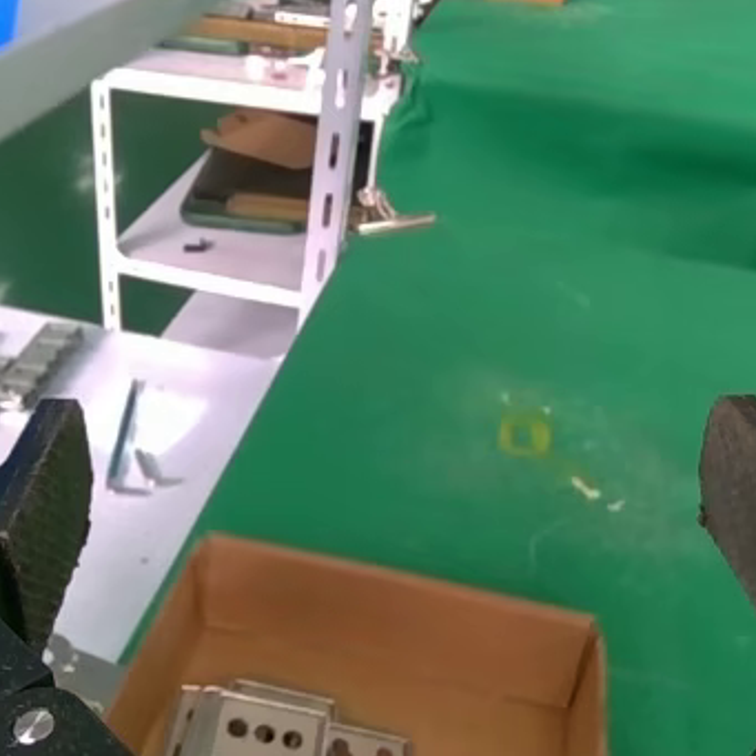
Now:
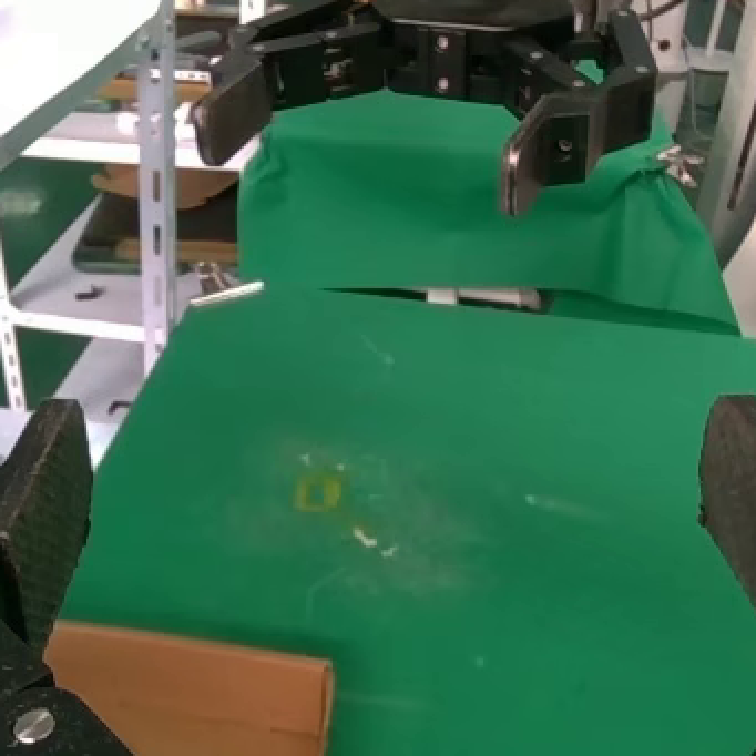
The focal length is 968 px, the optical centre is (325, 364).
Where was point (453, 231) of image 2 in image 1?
[607, 195]
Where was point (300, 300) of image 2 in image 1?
[473, 237]
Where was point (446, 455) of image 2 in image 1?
[666, 407]
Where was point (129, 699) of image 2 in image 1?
[333, 644]
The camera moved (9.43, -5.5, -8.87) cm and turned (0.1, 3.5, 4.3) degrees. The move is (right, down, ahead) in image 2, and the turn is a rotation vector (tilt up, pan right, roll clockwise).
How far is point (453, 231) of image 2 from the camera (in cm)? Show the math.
In image 1: (607, 195)
Lens distortion: small
Corrected for the turn = (607, 195) rotated by (-0.1, -3.5, -4.3) degrees = (531, 181)
Shift in x = 531 − 453 = 78 px
Pixels from centre = 531 − 325 = 206 px
Depth = (focal length × move right − pixels from centre × move ahead) / shift = (968 × 9.43 − 206 × (-8.87)) / 78 = (9128.24 − (-1827.22)) / 78 = 10955.46 / 78 = 140.5 cm
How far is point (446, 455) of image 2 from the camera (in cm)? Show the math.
In image 1: (666, 407)
Lens distortion: small
Corrected for the turn = (666, 407) rotated by (-0.1, -3.5, -4.3) degrees = (603, 385)
Shift in x = 603 − 446 = 157 px
Pixels from centre = 603 − 325 = 278 px
Depth = (focal length × move right − pixels from centre × move ahead) / shift = (968 × 9.43 − 278 × (-8.87)) / 157 = (9128.24 − (-2465.86)) / 157 = 11594.1 / 157 = 73.8 cm
